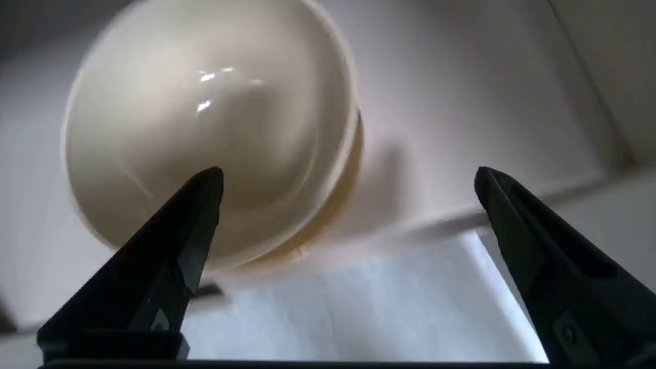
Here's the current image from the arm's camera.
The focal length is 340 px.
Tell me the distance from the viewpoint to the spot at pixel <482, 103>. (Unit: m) 0.204 meters
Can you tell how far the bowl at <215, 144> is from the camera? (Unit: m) 0.188 meters
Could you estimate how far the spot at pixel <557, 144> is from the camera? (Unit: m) 0.187 meters
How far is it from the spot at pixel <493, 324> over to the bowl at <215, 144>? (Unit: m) 0.525 meters
